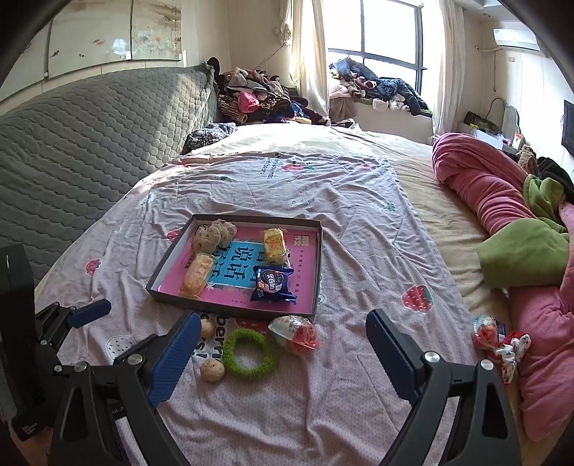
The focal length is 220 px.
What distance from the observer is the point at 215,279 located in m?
0.394

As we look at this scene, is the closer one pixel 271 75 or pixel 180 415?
pixel 180 415

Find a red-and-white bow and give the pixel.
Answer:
[512, 348]

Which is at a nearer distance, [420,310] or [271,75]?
[420,310]

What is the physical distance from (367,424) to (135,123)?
49.34 inches

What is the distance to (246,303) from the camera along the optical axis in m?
0.356

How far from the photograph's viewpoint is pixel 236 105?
1461mm

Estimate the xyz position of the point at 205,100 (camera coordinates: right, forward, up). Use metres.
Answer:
(-0.562, 1.215, 1.064)

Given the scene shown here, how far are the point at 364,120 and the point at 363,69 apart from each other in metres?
0.854

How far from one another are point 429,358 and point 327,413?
0.217 m

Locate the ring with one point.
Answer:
(230,353)

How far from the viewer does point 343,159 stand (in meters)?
0.812

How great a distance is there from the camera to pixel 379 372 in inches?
9.82

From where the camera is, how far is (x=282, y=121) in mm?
1567

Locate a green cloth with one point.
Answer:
[523, 255]

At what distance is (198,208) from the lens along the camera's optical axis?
1.862 ft

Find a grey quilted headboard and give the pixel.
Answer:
(90,143)

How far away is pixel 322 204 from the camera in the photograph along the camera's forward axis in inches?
21.71

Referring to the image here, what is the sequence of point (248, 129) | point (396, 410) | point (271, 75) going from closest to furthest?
1. point (396, 410)
2. point (248, 129)
3. point (271, 75)

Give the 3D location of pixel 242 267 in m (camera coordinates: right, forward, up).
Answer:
(-0.080, 0.412, -0.032)

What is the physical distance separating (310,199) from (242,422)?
50.9 cm
